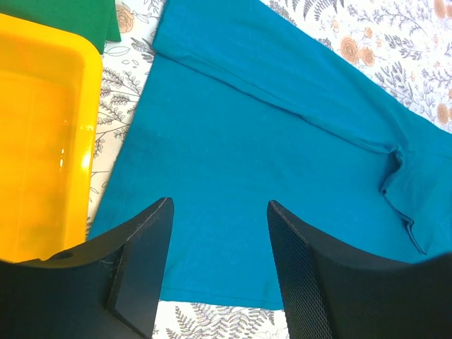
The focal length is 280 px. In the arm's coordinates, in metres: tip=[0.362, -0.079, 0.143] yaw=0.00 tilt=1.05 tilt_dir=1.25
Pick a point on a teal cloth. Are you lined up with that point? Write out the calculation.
Teal cloth: pixel (253, 116)
Spot straight below the gripper: (155, 201)
Offset right in the image: about 0.108 m
Offset up in the image: about 0.095 m
Image right, in the arm's axes = (cos(yaw), sin(yaw)) = (cos(0.00), sin(0.00)) = (1.000, 0.000)
Image up, in the arm's axes = (-sin(yaw), cos(yaw)) = (0.000, 1.000)
Move = offset right * image right + offset up * image up = 0.108 * (1.000, 0.000) + 0.095 * (0.000, 1.000) = (0.108, 0.095) m
New position = tip + move = (0.362, -0.079) + (0.108, 0.095) = (0.470, 0.016) m
Distance to move = sqrt(0.108^2 + 0.095^2) = 0.144 m
Lined up (within 0.02 m)? 0.144 >= 0.02, so no
